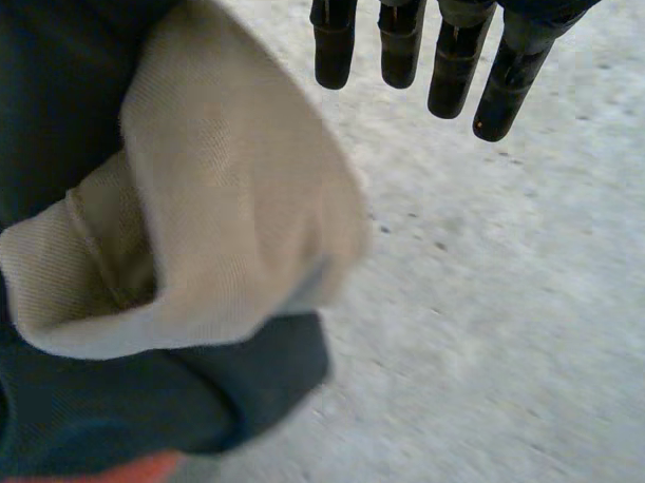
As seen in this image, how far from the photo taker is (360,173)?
1.815 feet

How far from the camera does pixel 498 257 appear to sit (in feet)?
1.71

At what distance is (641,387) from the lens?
1.596 ft

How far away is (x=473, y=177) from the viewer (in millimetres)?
533

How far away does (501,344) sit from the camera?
51.0 cm

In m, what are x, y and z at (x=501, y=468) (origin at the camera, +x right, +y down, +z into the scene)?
(0.214, 0.271, 0.499)

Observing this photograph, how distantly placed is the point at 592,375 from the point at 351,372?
0.940 ft

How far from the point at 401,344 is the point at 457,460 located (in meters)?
0.15

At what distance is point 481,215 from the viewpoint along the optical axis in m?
0.53

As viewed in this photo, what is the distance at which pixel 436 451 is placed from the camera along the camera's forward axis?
510mm

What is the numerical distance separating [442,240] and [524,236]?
99 mm

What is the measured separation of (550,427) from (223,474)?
1.346ft

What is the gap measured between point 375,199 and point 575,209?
247 mm

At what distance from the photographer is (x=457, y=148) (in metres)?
0.54

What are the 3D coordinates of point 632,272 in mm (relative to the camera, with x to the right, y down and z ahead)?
(373, 37, 499)

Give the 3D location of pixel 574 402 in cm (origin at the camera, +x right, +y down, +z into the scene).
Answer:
(29.9, 19.1, 49.4)

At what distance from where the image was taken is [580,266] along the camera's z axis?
1.663 ft

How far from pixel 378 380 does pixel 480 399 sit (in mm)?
125
